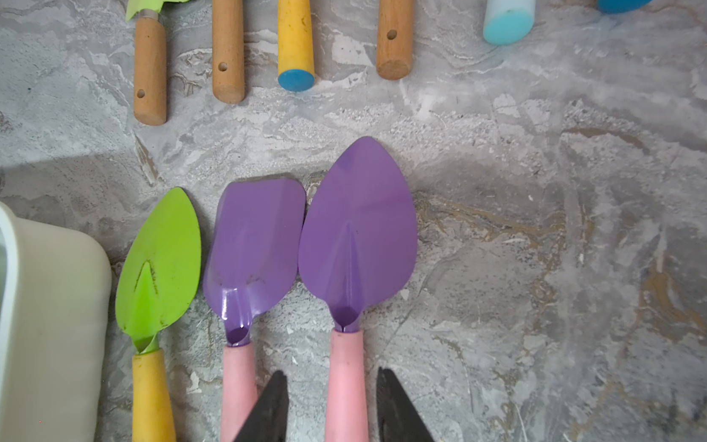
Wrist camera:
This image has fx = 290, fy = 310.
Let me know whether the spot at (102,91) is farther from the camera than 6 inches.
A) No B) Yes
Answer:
B) Yes
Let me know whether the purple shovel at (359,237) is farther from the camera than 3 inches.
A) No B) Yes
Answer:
B) Yes
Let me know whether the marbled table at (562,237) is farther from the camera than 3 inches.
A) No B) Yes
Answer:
B) Yes
